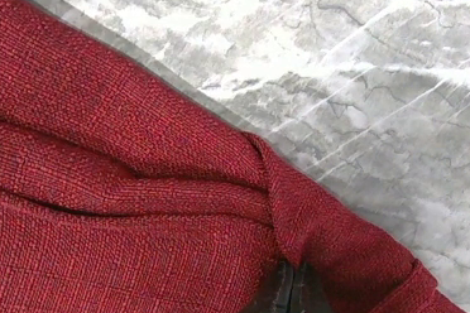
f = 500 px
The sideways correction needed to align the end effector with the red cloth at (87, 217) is 5.2 cm left.
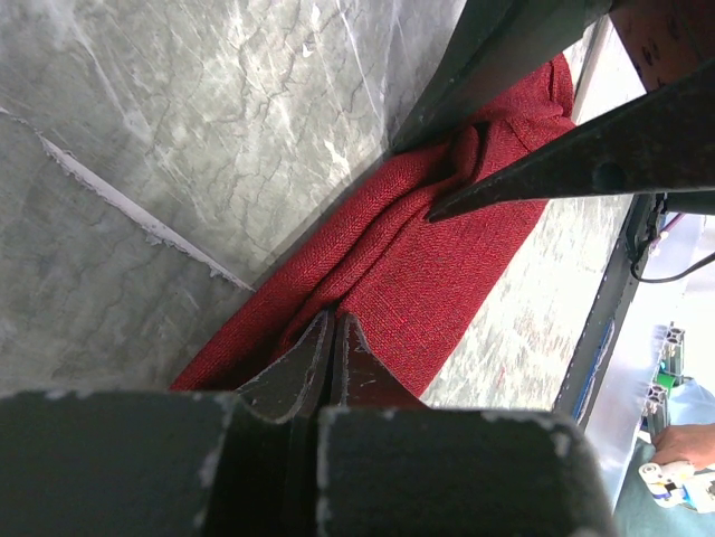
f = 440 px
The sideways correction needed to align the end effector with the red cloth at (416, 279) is 2.9 cm right.
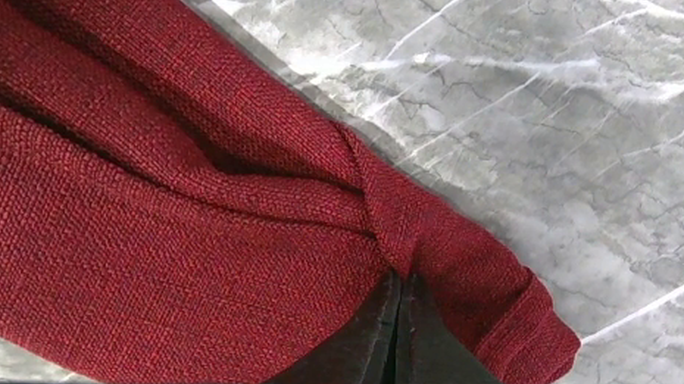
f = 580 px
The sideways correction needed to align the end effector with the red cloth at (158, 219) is 5.6 cm left.
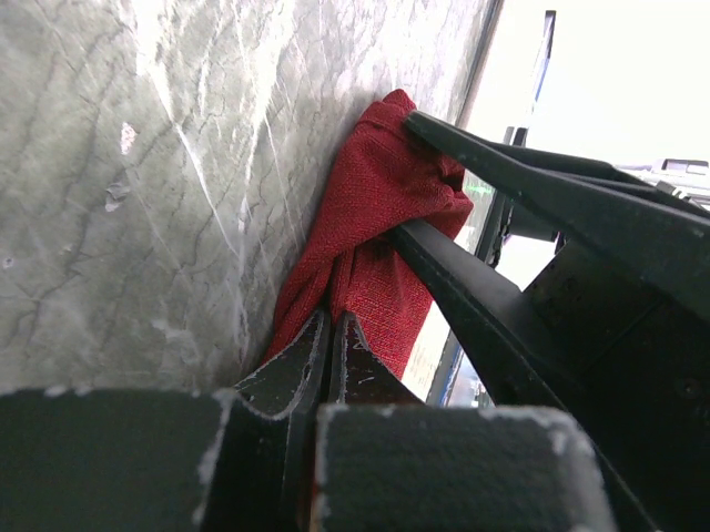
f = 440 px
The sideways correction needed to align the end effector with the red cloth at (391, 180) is 1.8 cm right.
